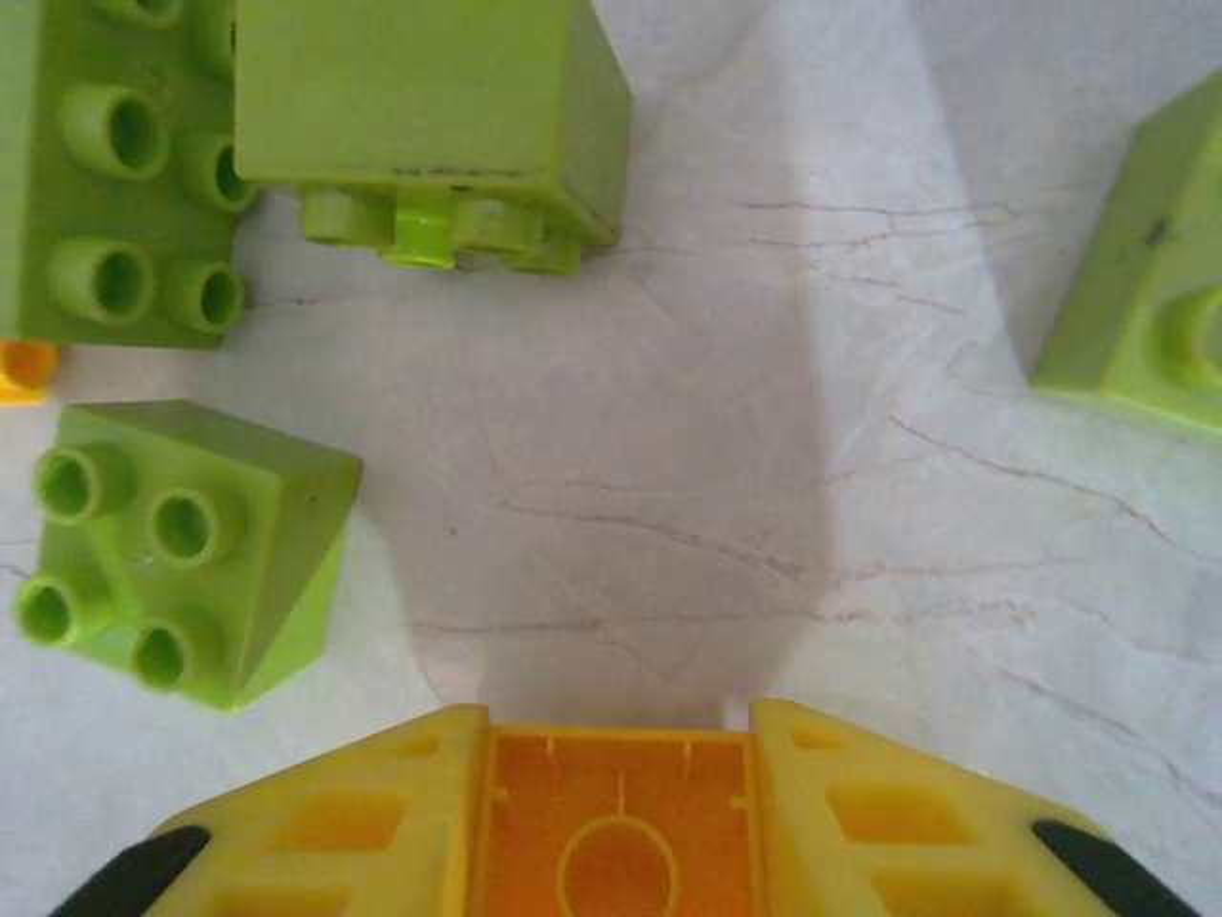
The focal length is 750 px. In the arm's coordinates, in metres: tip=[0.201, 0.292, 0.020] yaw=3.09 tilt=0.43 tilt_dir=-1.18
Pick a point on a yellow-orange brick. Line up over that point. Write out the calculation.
Yellow-orange brick: at (615, 841)
Going straight down, the gripper lands at: (614, 744)
Offset right in the picture ≈ 0.002 m
Offset up in the picture ≈ -0.006 m
Picture right, in the arm's axes = (cos(yaw), sin(yaw)) = (cos(3.09), sin(3.09)) = (-0.999, 0.052)
Picture up, in the arm's axes = (-sin(yaw), cos(yaw)) = (-0.052, -0.999)
Move = offset right × picture right + offset up × picture up = 0.002 × (-0.999, 0.052) + (-0.006) × (-0.052, -0.999) = (-0.002, 0.006) m
Target = tip + move = (0.201, 0.292) + (-0.002, 0.006) = (0.199, 0.298) m
Distance to move = √((-0.002)² + 0.006²) = 0.006 m
Already lined up (within 0.02 m)? 0.006 < 0.02, so yes
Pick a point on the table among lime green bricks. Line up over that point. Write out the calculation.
Table among lime green bricks: at (592, 440)
Going straight down, the gripper lands at: (614, 744)
Offset right in the picture ≈ -0.004 m
Offset up in the picture ≈ 0.037 m
Picture right, in the arm's axes = (cos(yaw), sin(yaw)) = (cos(3.09), sin(3.09)) = (-0.999, 0.052)
Picture up, in the arm's axes = (-sin(yaw), cos(yaw)) = (-0.052, -0.999)
Move = offset right × picture right + offset up × picture up = -0.004 × (-0.999, 0.052) + 0.037 × (-0.052, -0.999) = (0.002, -0.037) m
Target = tip + move = (0.201, 0.292) + (0.002, -0.037) = (0.203, 0.255) m
Distance to move = √(0.002² + (-0.037)²) = 0.037 m
Already lined up (within 0.02 m)? 0.037 ≥ 0.02, so no
